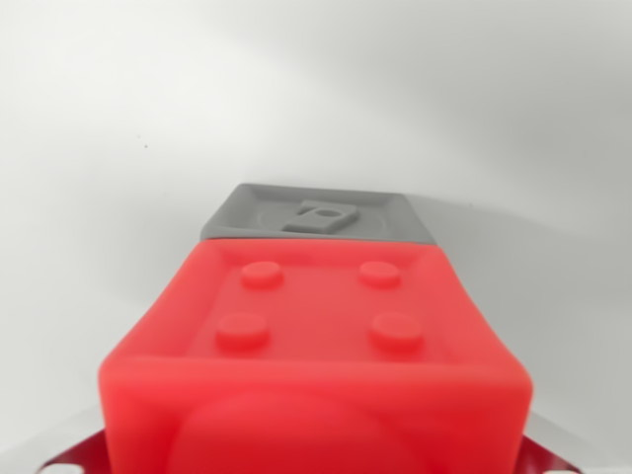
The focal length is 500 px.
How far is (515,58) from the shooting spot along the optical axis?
15.0cm

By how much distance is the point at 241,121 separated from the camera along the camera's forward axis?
0.513ft

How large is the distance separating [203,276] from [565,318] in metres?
0.14

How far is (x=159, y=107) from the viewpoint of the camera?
15.6 cm

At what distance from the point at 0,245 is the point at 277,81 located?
0.355ft

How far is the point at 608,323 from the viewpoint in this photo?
174 millimetres

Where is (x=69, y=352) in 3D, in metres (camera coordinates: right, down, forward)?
(-0.091, 0.041, 0.180)

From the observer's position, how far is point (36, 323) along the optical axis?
17.7cm

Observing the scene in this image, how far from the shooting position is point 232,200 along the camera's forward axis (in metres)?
0.13

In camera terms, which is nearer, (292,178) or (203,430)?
(203,430)

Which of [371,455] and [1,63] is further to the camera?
[1,63]

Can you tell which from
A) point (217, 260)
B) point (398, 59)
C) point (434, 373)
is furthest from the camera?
point (398, 59)

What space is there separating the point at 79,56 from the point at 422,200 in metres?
0.11

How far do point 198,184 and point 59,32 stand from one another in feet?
0.20

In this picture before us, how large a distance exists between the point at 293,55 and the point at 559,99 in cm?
8.2

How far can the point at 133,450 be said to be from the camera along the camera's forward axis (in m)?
0.07

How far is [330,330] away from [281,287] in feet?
0.05

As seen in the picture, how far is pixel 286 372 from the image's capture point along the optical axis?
0.215ft

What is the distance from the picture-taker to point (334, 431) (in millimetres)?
67

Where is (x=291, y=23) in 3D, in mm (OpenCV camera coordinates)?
(-9, -64, 148)

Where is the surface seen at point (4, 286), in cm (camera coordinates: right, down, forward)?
(-11.0, 1.7, 17.3)

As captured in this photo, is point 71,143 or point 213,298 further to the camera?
point 71,143

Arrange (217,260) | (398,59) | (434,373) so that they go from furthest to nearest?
(398,59) → (217,260) → (434,373)
